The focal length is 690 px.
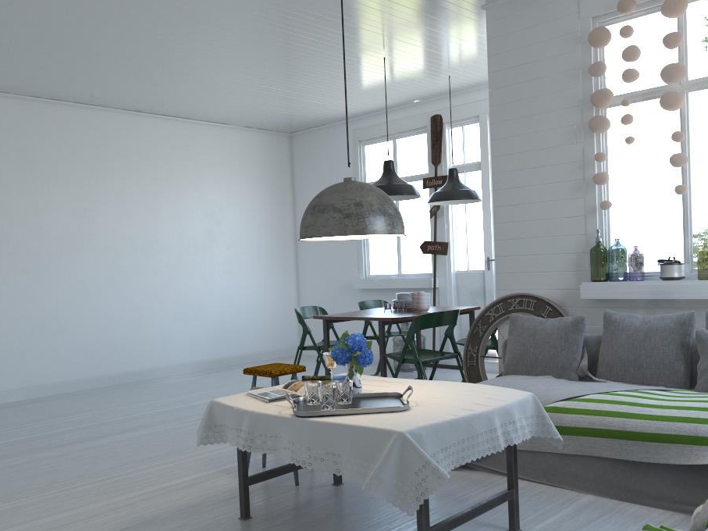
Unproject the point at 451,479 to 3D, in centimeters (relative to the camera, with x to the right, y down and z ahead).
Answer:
(64, 141, 454)

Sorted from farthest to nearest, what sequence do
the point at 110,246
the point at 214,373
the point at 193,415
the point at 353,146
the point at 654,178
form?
1. the point at 353,146
2. the point at 214,373
3. the point at 110,246
4. the point at 193,415
5. the point at 654,178

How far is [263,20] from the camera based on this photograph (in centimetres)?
629

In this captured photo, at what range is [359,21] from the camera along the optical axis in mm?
6442

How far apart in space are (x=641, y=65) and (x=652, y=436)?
9.68ft

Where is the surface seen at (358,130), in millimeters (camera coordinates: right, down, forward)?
(68, -2031, 10477)

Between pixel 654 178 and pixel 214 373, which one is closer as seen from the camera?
pixel 654 178

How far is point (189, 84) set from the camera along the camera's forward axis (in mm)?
8270

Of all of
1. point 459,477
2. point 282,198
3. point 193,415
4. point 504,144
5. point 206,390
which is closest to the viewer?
point 459,477

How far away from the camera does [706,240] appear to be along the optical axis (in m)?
5.11

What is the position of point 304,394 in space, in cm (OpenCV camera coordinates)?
(-28, 72, 384)

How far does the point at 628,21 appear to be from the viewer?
17.9 feet

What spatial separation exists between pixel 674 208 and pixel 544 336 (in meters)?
1.36

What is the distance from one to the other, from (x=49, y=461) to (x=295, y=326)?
6.31m

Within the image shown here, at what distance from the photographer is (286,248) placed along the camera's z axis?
37.4ft

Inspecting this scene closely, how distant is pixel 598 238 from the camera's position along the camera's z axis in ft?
17.9

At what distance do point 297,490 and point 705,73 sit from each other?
411 cm

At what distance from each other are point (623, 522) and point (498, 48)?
13.5ft

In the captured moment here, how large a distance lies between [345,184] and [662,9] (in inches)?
118

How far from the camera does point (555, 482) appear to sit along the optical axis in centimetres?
429

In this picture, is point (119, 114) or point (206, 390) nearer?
point (206, 390)

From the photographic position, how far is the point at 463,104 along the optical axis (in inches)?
363

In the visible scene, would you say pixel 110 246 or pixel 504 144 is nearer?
pixel 504 144
